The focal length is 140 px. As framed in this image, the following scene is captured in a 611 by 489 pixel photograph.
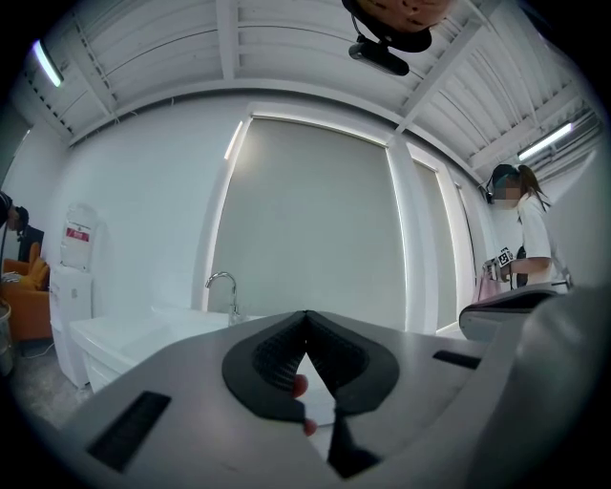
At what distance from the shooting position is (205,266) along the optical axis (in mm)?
736

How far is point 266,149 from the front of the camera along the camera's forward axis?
1.022 m

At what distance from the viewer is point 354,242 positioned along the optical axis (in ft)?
3.270

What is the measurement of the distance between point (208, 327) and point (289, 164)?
115.7cm

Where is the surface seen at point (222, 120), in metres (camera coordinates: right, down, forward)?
(-0.662, -0.991, 0.859)

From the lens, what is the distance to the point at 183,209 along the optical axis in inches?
26.72

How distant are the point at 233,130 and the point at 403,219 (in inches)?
62.23

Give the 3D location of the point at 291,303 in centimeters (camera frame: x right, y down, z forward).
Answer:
(-8.1, 36.6, 83.6)

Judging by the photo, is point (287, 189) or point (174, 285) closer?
point (174, 285)

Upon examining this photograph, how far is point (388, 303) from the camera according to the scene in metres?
0.958

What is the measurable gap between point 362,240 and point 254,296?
32.47 inches

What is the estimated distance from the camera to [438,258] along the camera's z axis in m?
1.143

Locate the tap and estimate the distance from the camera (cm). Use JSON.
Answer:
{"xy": [234, 291], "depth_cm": 59.5}

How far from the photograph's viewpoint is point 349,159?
45.62 inches

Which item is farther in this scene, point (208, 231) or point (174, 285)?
point (208, 231)

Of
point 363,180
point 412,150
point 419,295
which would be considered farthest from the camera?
point 412,150

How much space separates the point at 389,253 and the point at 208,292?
1.294 meters

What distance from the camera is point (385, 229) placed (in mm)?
1076
